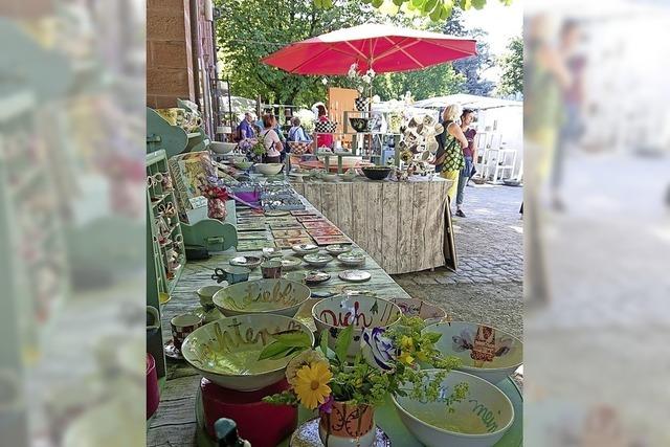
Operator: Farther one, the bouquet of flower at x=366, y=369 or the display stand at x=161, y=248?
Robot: The display stand.
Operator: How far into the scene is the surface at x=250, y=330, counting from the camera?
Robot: 1.33 m.
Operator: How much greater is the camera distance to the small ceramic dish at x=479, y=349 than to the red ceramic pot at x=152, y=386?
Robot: 0.22 m.
